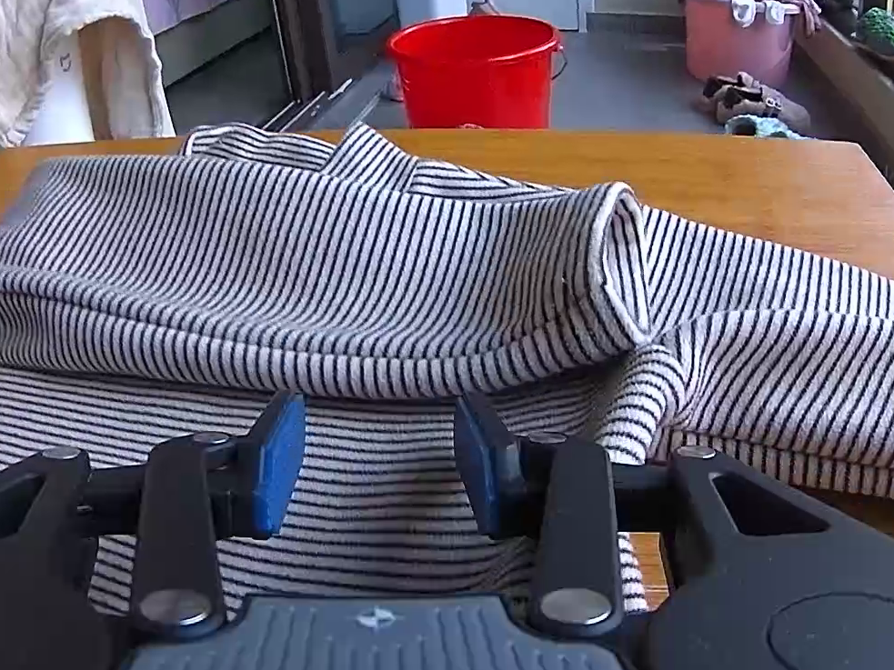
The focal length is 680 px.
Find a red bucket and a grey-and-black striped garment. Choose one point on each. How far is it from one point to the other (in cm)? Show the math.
Red bucket: pixel (482, 72), depth ~ 115.8 cm
Grey-and-black striped garment: pixel (128, 338), depth ~ 18.7 cm
Gap in the image plane ~ 42.3 cm
Depth gap = 115.8 - 18.7 = 97.1 cm
Distance = sqrt(gap in the image plane**2 + depth gap**2) = sqrt(42.3**2 + 97.1**2) = 105.9 cm
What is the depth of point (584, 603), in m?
0.055
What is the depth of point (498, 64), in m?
1.135
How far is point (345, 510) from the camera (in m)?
0.159
